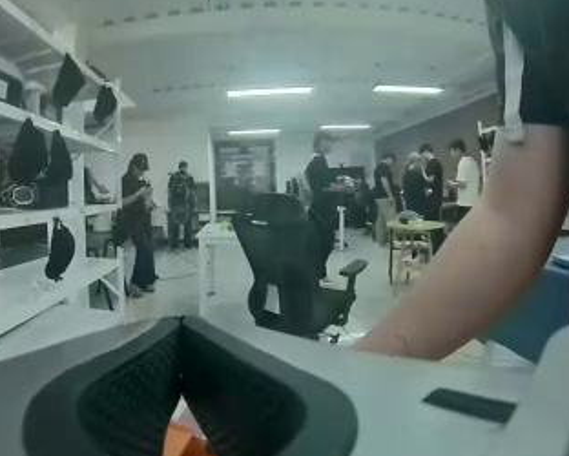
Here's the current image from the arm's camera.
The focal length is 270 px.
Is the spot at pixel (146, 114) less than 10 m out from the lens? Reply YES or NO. YES
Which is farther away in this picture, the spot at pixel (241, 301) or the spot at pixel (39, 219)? spot at pixel (241, 301)
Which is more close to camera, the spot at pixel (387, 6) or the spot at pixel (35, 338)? spot at pixel (35, 338)
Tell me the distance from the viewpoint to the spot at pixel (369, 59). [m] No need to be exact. 3.7
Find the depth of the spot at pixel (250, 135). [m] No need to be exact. 4.9
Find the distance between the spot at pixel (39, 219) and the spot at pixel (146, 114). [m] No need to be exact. 4.2
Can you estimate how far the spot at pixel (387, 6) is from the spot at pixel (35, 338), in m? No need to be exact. 4.2
